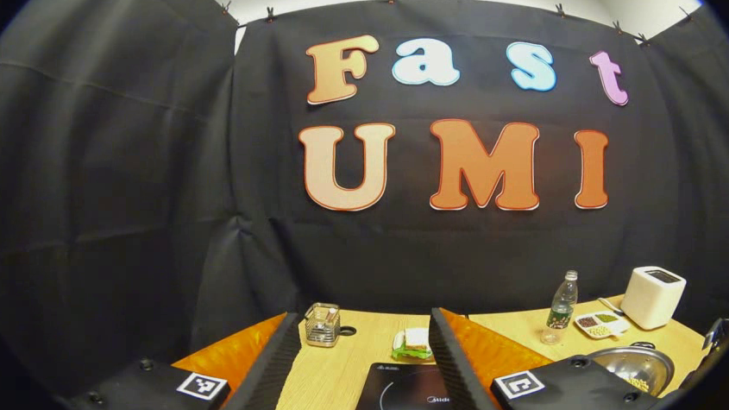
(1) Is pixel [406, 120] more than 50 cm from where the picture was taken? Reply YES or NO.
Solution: YES
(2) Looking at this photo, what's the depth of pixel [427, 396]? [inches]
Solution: 14.4 in
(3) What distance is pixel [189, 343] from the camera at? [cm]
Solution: 59.6 cm
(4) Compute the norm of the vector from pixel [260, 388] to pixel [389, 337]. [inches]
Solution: 27.8 in
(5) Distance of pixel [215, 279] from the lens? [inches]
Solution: 29.4 in
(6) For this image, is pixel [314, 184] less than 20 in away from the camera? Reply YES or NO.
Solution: NO
